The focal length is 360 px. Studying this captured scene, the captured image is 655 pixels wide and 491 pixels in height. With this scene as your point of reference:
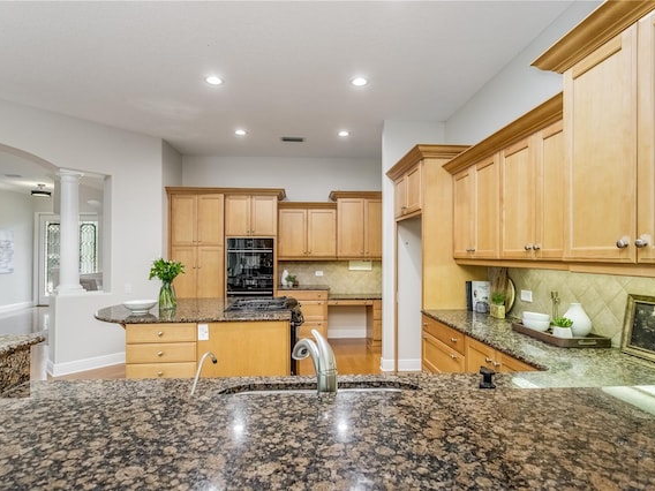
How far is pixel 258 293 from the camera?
535 centimetres

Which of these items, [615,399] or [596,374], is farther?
[596,374]

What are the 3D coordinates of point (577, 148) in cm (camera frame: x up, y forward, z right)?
(44, 163, 113)

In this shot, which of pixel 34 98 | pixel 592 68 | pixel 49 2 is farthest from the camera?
pixel 34 98

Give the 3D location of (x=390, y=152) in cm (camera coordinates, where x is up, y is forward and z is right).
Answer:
(114, 440, 77)

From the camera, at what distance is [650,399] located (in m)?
1.08

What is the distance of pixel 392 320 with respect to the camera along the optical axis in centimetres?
429

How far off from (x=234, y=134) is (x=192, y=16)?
2.44 meters

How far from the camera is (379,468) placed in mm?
676

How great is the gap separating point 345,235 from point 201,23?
3.65 meters

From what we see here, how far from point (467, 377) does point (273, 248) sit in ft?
14.0

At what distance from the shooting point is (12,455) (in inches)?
28.1

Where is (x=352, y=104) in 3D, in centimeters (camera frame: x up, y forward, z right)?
(153, 390, 27)

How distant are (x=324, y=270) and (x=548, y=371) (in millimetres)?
4521

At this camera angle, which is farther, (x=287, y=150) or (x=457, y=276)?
(x=287, y=150)

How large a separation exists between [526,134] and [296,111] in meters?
2.52

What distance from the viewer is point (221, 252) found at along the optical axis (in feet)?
17.5

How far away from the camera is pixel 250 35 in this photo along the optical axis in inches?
105

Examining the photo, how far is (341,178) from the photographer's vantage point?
20.2ft

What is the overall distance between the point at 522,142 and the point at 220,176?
474 cm

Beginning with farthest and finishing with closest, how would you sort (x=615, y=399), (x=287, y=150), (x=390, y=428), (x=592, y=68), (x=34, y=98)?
(x=287, y=150) → (x=34, y=98) → (x=592, y=68) → (x=615, y=399) → (x=390, y=428)

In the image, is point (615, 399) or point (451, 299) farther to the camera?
point (451, 299)

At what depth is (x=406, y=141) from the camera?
173 inches
